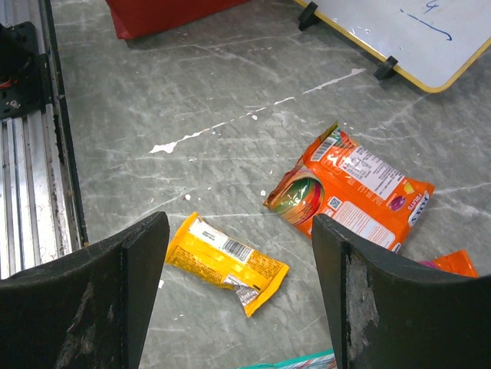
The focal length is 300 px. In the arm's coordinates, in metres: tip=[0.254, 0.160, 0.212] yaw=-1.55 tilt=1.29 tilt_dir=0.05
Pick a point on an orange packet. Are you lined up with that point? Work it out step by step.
Orange packet: at (340, 181)
Where the gripper would land if it went straight down: (265, 267)
Offset right in the image ≈ 0.085 m
Offset up in the image ≈ 0.089 m
Image right, in the arm's axes = (cos(yaw), sin(yaw)) = (cos(-1.55), sin(-1.55)) = (0.021, -1.000)
Image up, in the arm's axes = (-sin(yaw), cos(yaw)) = (1.000, 0.021)
Move = offset right × image right + offset up × image up = 0.085 × (0.021, -1.000) + 0.089 × (1.000, 0.021) = (0.091, -0.083) m
New position = tip + move = (0.254, 0.160) + (0.091, -0.083) = (0.345, 0.077) m
Length of the move = √(0.091² + (-0.083)²) = 0.123 m
Lined up (within 0.02 m)? 0.123 ≥ 0.02, so no
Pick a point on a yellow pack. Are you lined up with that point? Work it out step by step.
Yellow pack: at (200, 250)
Where the gripper would land if it went straight down: (265, 267)
Offset right in the image ≈ -0.071 m
Offset up in the image ≈ 0.018 m
Image right, in the arm's axes = (cos(yaw), sin(yaw)) = (cos(-1.55), sin(-1.55)) = (0.021, -1.000)
Image up, in the arm's axes = (-sin(yaw), cos(yaw)) = (1.000, 0.021)
Move = offset right × image right + offset up × image up = -0.071 × (0.021, -1.000) + 0.018 × (1.000, 0.021) = (0.017, 0.071) m
New position = tip + move = (0.254, 0.160) + (0.017, 0.071) = (0.271, 0.231) m
Length of the move = √(0.017² + 0.071²) = 0.073 m
Lined up (within 0.02 m)? 0.073 ≥ 0.02, so no
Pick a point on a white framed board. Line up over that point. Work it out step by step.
White framed board: at (435, 38)
Where the gripper would land if it went straight down: (265, 267)
Offset right in the image ≈ 0.220 m
Offset up in the image ≈ 0.273 m
Image right, in the arm's axes = (cos(yaw), sin(yaw)) = (cos(-1.55), sin(-1.55)) = (0.021, -1.000)
Image up, in the arm's axes = (-sin(yaw), cos(yaw)) = (1.000, 0.021)
Move = offset right × image right + offset up × image up = 0.220 × (0.021, -1.000) + 0.273 × (1.000, 0.021) = (0.278, -0.214) m
New position = tip + move = (0.254, 0.160) + (0.278, -0.214) = (0.532, -0.054) m
Length of the move = √(0.278² + (-0.214)²) = 0.351 m
Lined up to begin with (within 0.02 m)? 0.351 ≥ 0.02, so no
